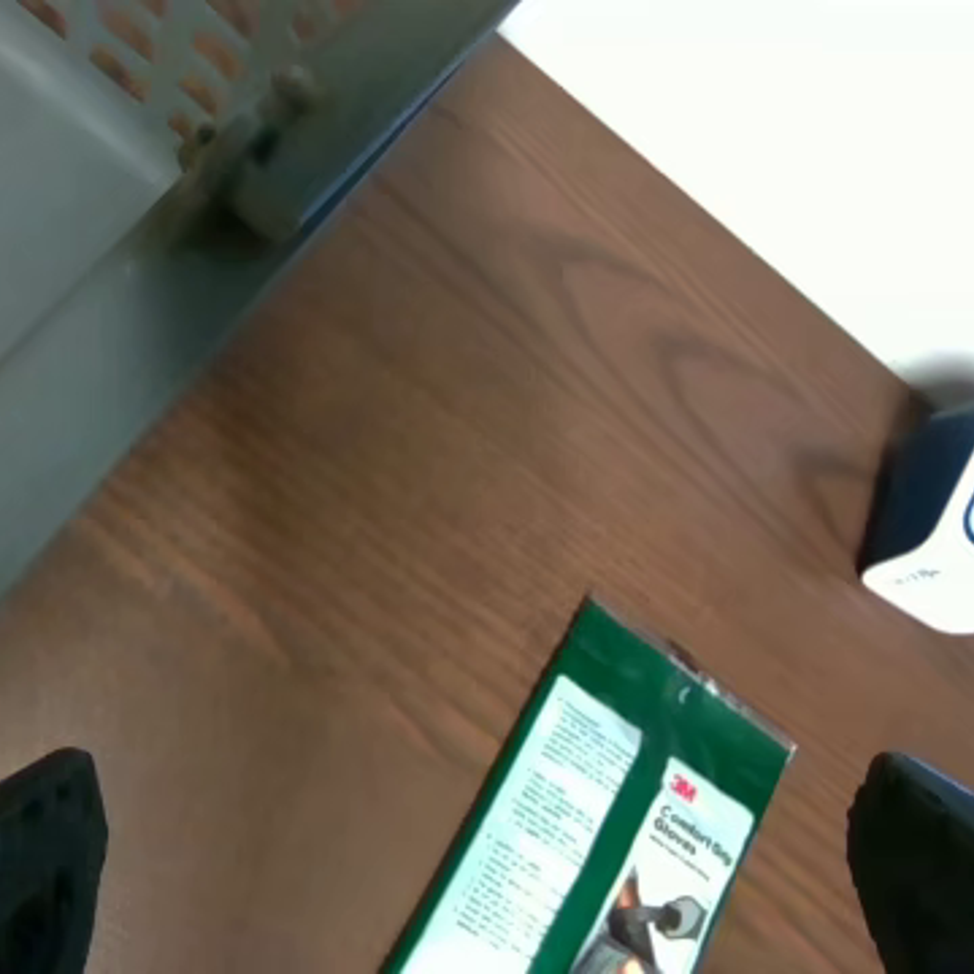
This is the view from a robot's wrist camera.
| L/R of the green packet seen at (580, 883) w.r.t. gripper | Right. |
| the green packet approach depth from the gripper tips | 20 centimetres. |
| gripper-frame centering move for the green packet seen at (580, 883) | Right by 4 centimetres, down by 26 centimetres. |
